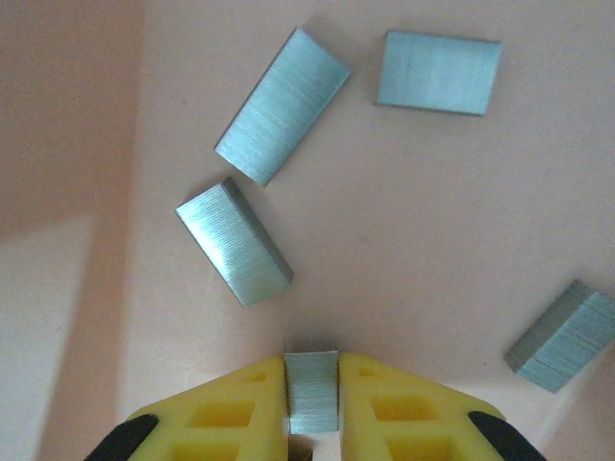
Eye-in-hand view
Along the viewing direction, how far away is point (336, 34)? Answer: approximately 6.8 centimetres
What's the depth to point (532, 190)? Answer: approximately 7.8 centimetres
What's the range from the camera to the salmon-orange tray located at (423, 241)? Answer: approximately 8.3 centimetres
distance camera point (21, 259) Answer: approximately 8.7 centimetres
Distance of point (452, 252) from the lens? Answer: approximately 8.3 centimetres
